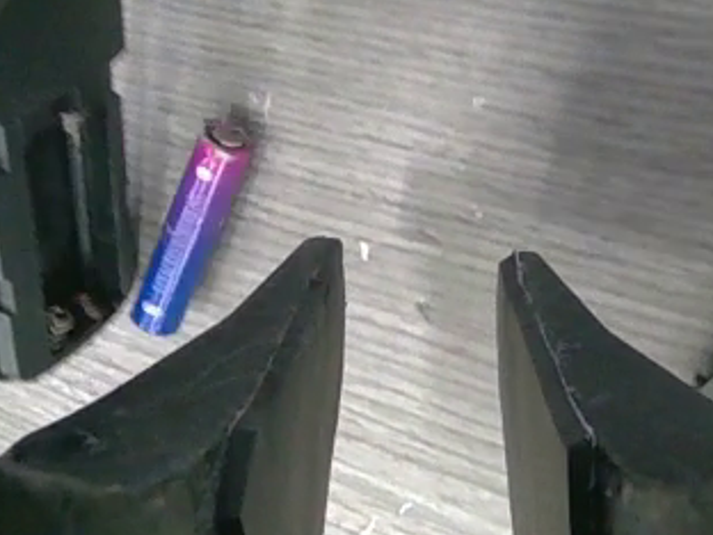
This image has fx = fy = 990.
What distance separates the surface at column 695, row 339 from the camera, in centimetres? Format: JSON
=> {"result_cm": 15.0}
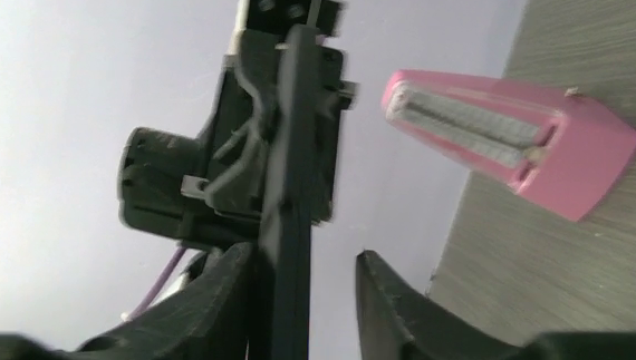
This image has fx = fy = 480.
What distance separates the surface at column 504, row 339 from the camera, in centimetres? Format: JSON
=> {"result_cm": 49.1}
